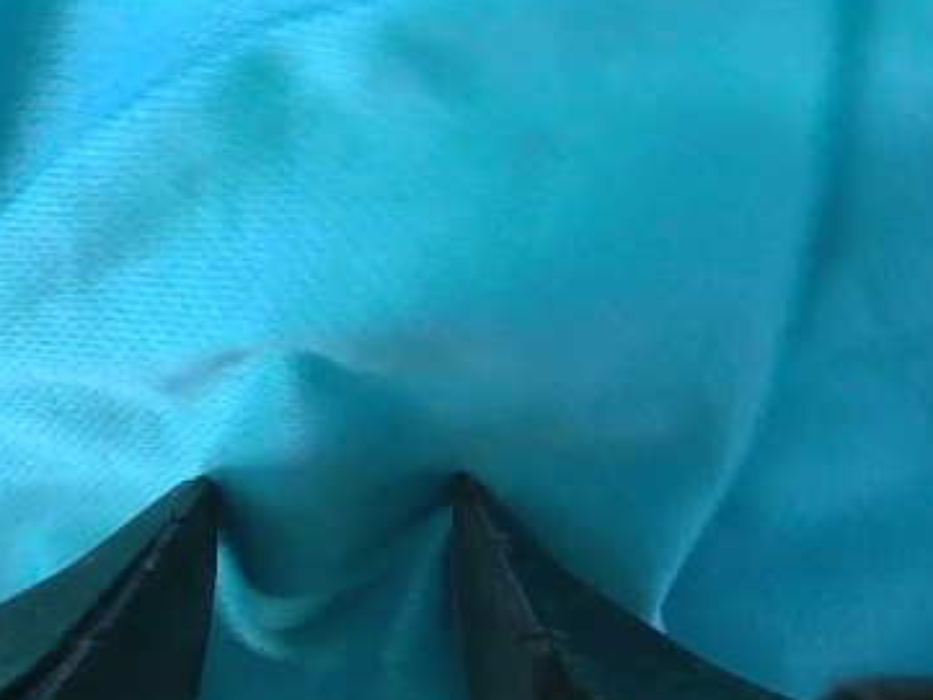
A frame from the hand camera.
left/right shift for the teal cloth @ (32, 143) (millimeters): 40 to the left
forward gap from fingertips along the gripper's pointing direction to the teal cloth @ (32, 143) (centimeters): 3.1
